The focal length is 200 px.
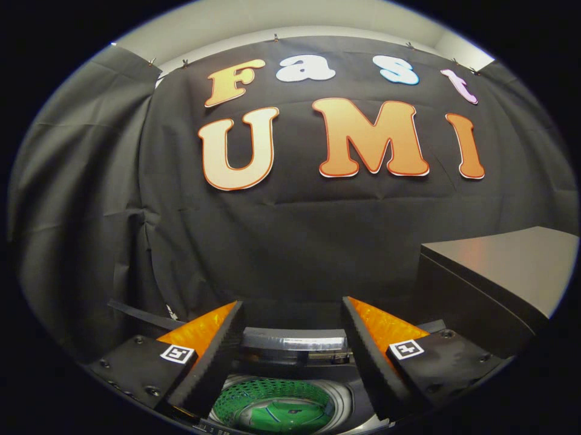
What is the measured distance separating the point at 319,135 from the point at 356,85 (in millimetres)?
308

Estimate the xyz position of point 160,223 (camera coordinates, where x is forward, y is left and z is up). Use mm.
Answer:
(675, 524, -23)

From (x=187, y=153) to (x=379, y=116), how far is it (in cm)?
73.9

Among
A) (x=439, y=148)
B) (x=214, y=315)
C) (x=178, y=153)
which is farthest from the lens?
(x=178, y=153)

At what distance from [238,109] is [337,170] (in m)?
0.474

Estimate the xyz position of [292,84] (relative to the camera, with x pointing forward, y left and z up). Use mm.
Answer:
(596, -6, 591)

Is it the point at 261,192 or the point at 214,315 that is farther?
the point at 261,192

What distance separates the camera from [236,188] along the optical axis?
0.649 m

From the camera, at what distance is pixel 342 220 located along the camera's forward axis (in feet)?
1.905

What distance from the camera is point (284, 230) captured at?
0.620m

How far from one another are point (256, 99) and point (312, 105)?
0.735 ft

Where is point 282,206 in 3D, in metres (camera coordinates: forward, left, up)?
(0.617, 0.024, 0.040)

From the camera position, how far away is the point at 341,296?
23.52 inches

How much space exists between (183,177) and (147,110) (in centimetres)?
48.8

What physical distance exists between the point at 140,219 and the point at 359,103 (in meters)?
0.953

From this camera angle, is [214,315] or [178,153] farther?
[178,153]

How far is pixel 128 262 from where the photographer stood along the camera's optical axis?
0.559 metres

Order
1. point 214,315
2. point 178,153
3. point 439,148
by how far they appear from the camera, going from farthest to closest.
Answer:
point 178,153 > point 439,148 > point 214,315

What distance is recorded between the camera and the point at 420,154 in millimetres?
506

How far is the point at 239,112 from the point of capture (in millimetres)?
640

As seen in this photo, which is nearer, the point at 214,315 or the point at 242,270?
the point at 214,315

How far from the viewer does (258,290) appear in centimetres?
66.0

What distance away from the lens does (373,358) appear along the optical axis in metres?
0.061
